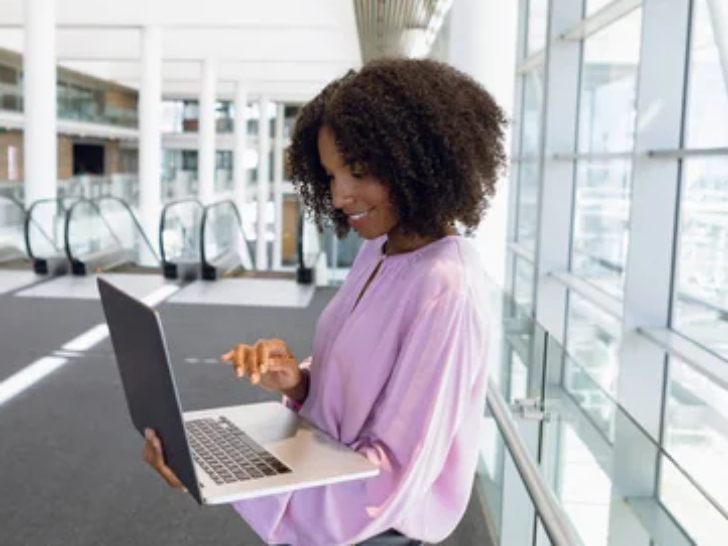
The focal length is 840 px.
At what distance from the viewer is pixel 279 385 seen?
5.02ft

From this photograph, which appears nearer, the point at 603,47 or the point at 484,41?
the point at 484,41

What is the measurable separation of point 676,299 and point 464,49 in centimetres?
305

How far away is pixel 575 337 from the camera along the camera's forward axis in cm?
1000

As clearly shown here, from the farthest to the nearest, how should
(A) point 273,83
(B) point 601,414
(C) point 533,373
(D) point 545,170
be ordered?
(A) point 273,83, (D) point 545,170, (C) point 533,373, (B) point 601,414

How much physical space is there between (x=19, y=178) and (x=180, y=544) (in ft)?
92.7

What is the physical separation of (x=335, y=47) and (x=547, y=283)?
1810 cm

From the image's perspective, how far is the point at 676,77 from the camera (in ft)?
15.9

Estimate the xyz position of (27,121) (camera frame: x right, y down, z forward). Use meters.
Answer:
(-5.59, -2.51, 13.53)

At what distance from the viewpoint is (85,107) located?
29.7 meters

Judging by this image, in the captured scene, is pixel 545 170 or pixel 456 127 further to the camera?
pixel 545 170

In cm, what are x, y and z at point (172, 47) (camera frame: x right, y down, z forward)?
(-534, -630, 2296)

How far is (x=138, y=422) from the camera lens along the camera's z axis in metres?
1.47

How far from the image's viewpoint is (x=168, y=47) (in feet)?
75.2

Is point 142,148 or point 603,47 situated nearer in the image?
point 603,47

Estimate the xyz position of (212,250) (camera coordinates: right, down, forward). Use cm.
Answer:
(-215, -32, 1186)

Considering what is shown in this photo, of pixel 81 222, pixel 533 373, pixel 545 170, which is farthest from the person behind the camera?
pixel 81 222

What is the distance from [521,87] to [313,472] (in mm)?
9817

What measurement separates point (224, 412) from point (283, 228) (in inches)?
1749

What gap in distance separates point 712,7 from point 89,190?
15.6 m

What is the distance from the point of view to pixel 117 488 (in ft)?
12.7

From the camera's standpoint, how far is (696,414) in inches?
291

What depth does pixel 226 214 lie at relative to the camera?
13.6 m
